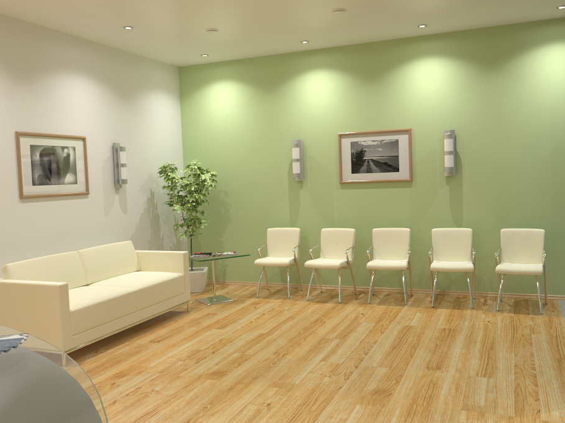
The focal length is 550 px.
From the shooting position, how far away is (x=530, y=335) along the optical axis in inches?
207

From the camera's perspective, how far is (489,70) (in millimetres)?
6722

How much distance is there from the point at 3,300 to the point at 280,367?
104 inches

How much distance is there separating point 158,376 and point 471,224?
4343 mm

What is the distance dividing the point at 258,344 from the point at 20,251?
267 cm

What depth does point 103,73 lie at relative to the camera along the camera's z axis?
6.89 metres

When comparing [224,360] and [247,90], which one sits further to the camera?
[247,90]

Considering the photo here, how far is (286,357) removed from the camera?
4.92 m

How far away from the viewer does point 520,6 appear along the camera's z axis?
588cm

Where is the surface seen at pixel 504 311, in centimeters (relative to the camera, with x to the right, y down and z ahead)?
(250, 113, 615)

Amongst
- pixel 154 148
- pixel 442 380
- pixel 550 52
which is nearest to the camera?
pixel 442 380

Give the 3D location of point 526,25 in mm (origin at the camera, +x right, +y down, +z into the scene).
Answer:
(2929, -2228, 6526)

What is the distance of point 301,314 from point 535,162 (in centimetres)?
337

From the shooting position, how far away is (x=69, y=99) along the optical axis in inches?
250

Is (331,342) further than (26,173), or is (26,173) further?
(26,173)

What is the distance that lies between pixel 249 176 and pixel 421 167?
8.17 ft

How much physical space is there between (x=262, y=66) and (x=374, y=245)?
9.94ft

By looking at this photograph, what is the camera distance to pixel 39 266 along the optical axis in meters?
5.50

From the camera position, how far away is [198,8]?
5.59 m

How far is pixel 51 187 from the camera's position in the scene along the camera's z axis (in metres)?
6.10

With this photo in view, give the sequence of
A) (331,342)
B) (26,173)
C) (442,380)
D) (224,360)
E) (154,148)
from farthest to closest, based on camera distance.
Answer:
(154,148) > (26,173) > (331,342) > (224,360) > (442,380)

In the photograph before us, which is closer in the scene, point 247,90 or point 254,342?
point 254,342

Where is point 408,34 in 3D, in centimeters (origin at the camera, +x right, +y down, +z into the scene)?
(159, -225, 691)
